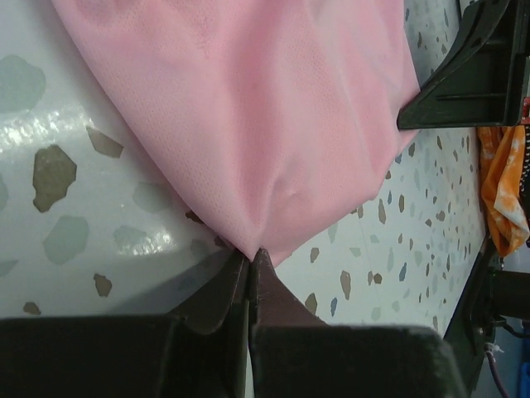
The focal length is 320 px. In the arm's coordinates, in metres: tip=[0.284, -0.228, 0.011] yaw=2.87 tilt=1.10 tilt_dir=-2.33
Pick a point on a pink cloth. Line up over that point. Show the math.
Pink cloth: at (263, 104)
Spot straight below the gripper: (242, 253)
Offset right in the image ≈ -0.003 m
Offset up in the image ≈ 0.067 m
Image right, in the arm's axes = (cos(yaw), sin(yaw)) = (cos(2.87), sin(2.87)) = (-0.963, 0.268)
Image up, in the arm's axes = (-sin(yaw), cos(yaw)) = (-0.268, -0.963)
Move = offset right × image right + offset up × image up = -0.003 × (-0.963, 0.268) + 0.067 × (-0.268, -0.963) = (-0.015, -0.065) m
Goal = tip + move = (0.284, -0.228) + (-0.015, -0.065) = (0.269, -0.293) m
Distance to move = √((-0.015)² + (-0.065)²) = 0.067 m
Already lined up (within 0.02 m)? 0.067 ≥ 0.02, so no
